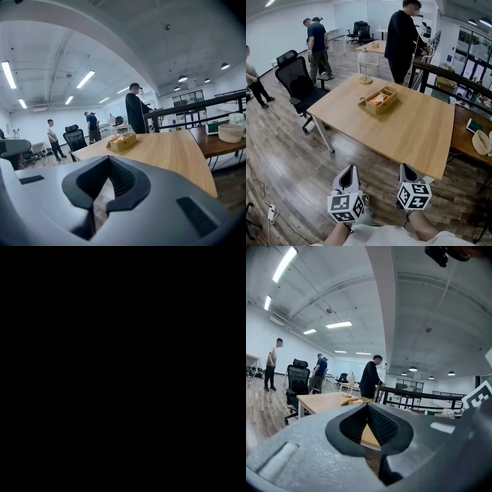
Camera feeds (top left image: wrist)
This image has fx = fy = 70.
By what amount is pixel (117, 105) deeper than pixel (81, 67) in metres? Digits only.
3.89
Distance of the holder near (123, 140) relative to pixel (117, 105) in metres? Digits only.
5.85
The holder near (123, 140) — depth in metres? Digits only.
0.69
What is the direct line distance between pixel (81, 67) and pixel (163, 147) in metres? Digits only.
3.87
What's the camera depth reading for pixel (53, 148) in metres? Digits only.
1.92
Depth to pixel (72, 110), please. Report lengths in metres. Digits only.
4.87
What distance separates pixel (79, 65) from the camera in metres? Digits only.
2.21
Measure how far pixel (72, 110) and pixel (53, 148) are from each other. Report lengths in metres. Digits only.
3.84
